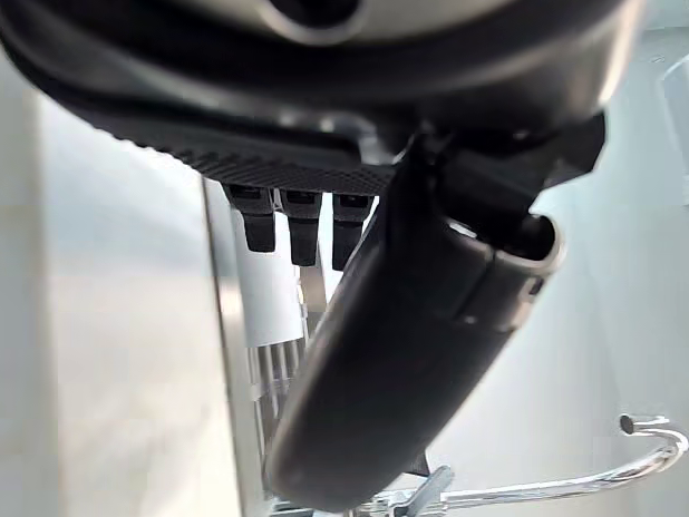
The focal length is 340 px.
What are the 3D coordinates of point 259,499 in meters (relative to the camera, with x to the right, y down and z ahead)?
(-0.039, 0.112, 0.153)

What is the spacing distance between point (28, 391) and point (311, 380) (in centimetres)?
5.9

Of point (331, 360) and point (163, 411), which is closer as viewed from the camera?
point (331, 360)

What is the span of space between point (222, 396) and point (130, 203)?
0.082m

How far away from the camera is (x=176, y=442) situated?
0.106m

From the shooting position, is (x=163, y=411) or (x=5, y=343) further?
(x=163, y=411)

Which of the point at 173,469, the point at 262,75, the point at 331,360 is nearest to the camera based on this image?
the point at 262,75

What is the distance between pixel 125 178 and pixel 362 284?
94 mm

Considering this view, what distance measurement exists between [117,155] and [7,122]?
32 millimetres

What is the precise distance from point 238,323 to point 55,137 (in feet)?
0.348

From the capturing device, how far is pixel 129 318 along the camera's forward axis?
9.9cm

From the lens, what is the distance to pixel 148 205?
12.0cm

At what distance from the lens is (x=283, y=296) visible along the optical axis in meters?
0.283

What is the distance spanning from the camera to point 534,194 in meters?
0.057

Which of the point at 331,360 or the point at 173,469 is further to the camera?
the point at 173,469

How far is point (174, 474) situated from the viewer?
0.102m

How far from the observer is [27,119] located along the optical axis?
0.268ft

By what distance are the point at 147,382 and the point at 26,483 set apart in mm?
34

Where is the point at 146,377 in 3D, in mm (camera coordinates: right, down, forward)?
(-58, 35, 100)

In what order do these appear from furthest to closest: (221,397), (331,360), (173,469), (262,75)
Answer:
(221,397), (173,469), (331,360), (262,75)

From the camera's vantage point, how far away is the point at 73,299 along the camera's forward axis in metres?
0.082

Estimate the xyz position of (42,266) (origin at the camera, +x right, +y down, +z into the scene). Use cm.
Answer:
(-6.7, 0.2, 7.7)

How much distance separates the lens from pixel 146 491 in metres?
0.089
